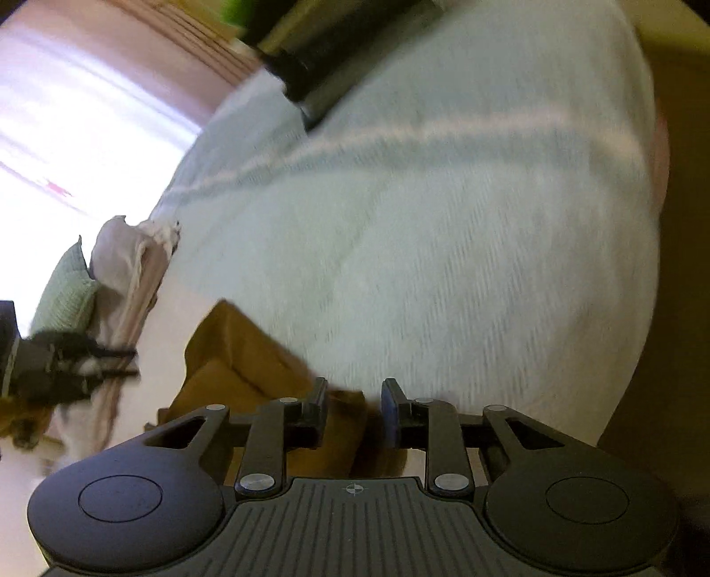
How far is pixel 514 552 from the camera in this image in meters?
0.037

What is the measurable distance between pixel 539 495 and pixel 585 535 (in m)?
0.014

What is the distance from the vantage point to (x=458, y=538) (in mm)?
42

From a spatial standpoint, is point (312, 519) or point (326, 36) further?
point (326, 36)

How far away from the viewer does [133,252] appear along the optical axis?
2.270ft

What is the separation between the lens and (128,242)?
709 millimetres

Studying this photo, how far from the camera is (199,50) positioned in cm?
129.3

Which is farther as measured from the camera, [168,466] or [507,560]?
[168,466]

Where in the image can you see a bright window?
(66, 132)

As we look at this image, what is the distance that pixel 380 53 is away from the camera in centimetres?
38.0

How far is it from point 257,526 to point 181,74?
2.010 metres

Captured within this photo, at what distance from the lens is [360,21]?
340mm

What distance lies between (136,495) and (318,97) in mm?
509

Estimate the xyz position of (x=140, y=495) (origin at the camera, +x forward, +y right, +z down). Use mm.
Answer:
(46, -40, 36)

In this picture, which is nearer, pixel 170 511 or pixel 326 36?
pixel 170 511

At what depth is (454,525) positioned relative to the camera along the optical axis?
0.148ft

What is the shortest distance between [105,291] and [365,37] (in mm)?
782

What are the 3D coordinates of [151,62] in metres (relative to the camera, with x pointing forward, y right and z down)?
(1.168, -1.061, -1.301)
